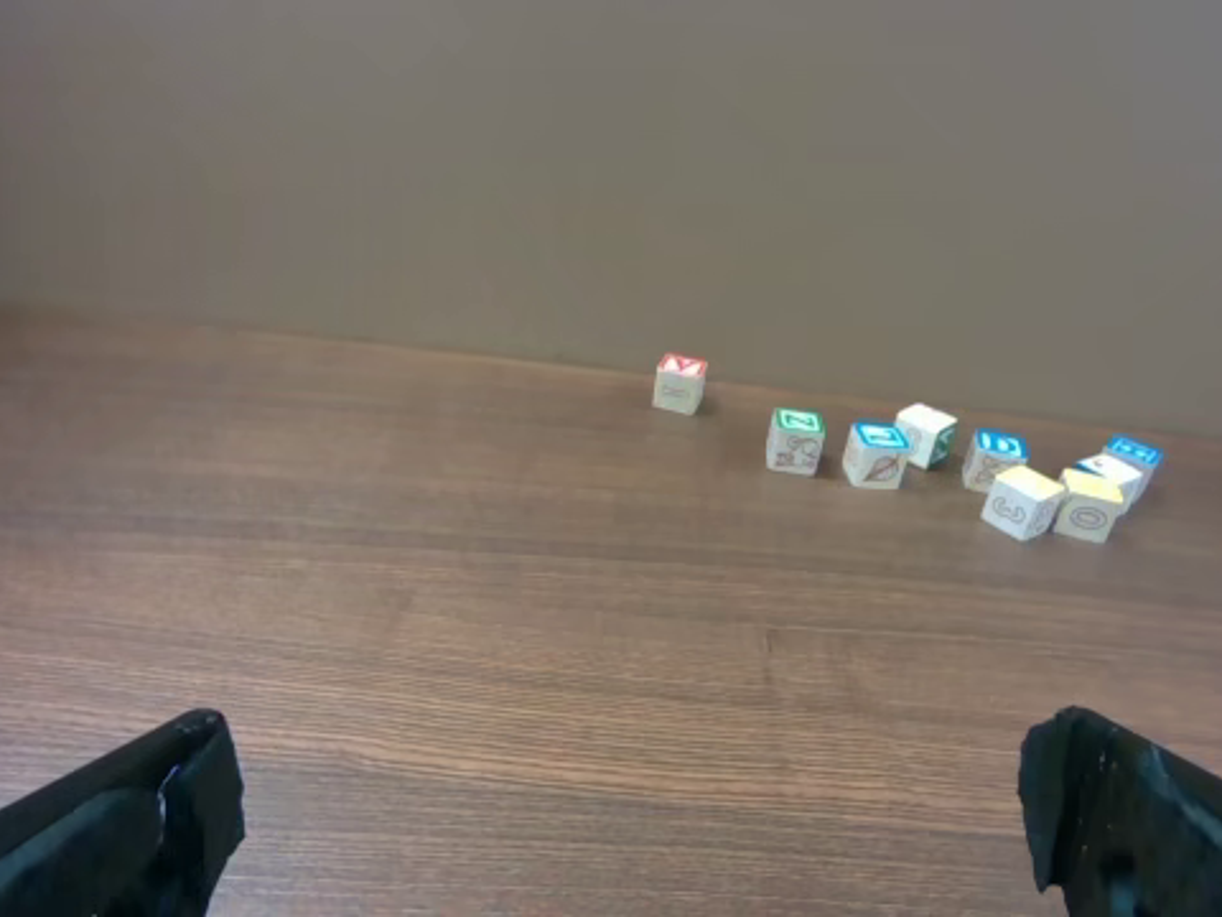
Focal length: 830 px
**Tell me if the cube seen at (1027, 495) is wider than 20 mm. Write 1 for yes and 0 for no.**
1

